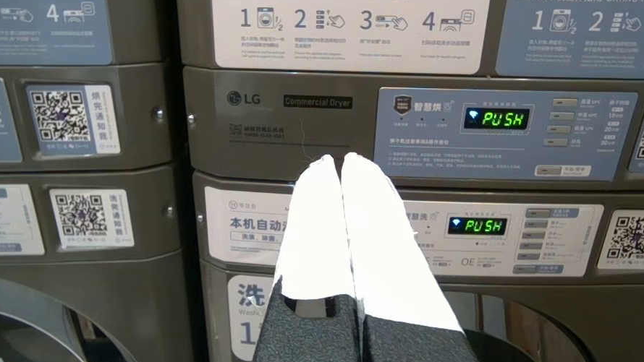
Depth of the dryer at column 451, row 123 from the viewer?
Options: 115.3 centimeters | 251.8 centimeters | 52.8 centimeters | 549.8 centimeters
52.8 centimeters
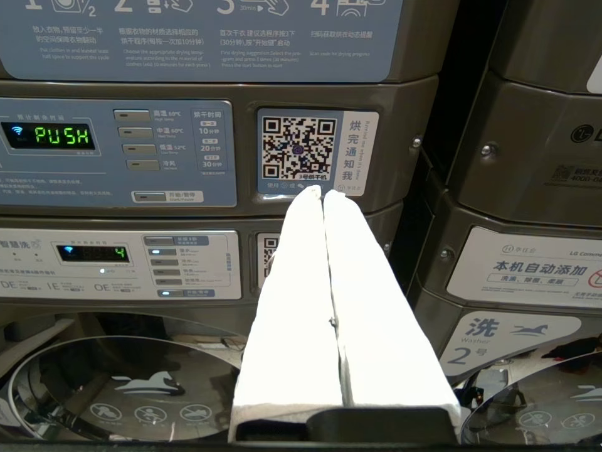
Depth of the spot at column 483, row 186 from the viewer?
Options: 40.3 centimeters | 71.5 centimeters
40.3 centimeters
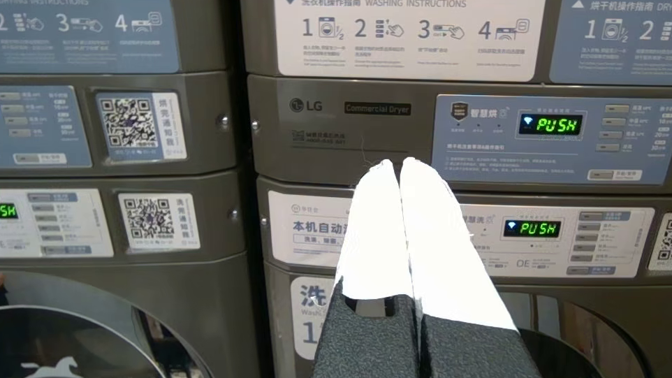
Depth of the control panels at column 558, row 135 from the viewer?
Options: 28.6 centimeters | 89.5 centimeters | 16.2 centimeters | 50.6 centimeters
50.6 centimeters
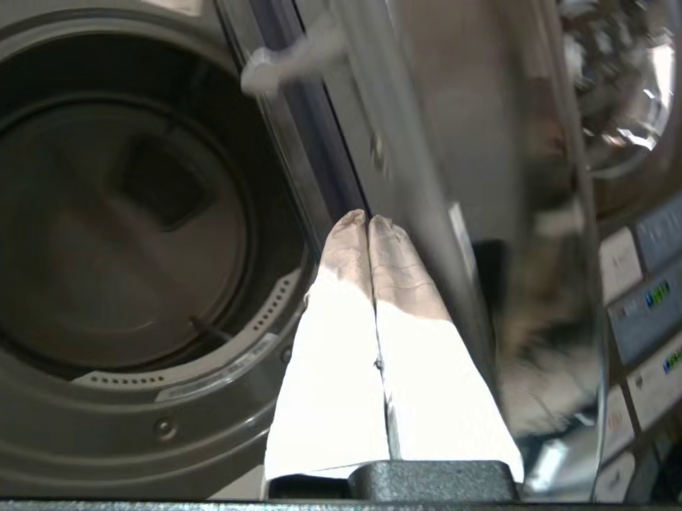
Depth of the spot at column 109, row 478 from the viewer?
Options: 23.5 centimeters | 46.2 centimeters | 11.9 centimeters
46.2 centimeters
